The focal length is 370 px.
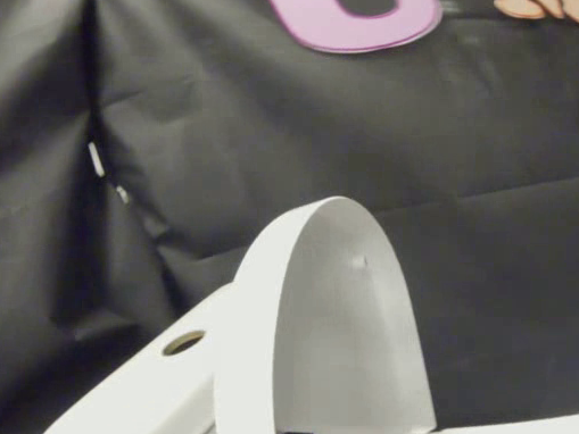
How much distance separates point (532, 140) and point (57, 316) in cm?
76.8

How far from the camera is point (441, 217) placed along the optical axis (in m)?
0.559

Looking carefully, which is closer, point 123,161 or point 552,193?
point 552,193

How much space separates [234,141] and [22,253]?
1.226 ft

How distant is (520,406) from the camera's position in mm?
586

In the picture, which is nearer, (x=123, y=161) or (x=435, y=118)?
(x=435, y=118)

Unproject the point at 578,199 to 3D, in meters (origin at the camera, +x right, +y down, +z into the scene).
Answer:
(0.482, -0.072, 0.499)

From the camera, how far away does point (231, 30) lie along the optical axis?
54.7 centimetres

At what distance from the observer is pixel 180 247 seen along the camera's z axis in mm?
644

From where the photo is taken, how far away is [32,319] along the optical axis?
0.385 metres

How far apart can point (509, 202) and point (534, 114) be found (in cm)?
18.3

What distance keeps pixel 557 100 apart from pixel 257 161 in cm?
52.2

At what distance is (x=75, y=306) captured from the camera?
0.459 m

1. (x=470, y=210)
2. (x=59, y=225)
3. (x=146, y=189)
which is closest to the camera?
(x=59, y=225)

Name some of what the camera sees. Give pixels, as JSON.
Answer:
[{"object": "white toilet", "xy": [362, 426]}, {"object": "tank", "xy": [140, 415]}]

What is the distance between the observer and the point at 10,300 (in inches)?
14.53

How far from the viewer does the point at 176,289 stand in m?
0.638

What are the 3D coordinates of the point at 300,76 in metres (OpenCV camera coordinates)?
(0.015, -0.260, 0.556)
